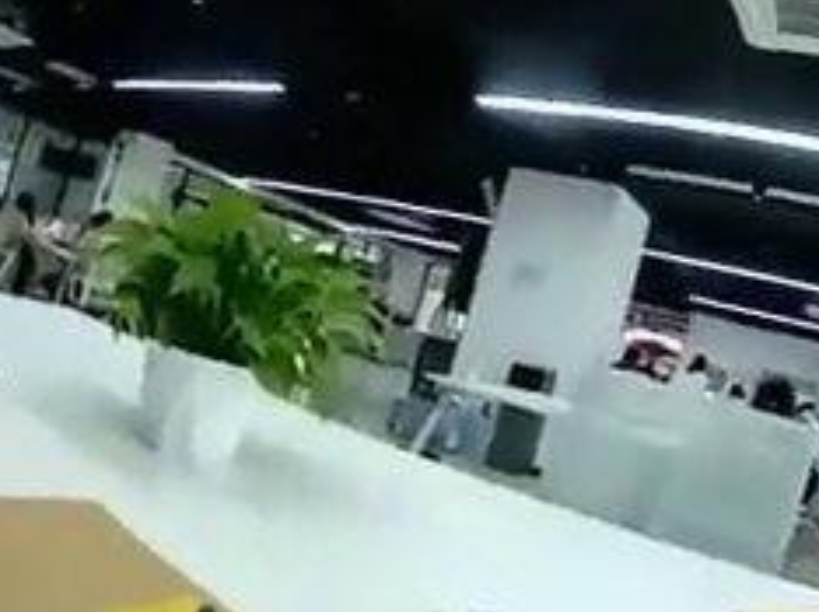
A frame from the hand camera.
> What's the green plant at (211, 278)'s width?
Approx. 17.9 centimetres.
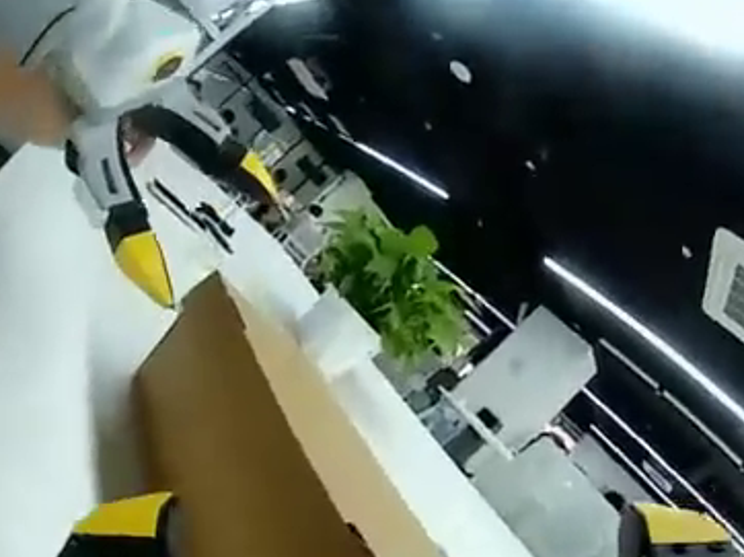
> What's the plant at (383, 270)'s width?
Approx. 19.1 centimetres.
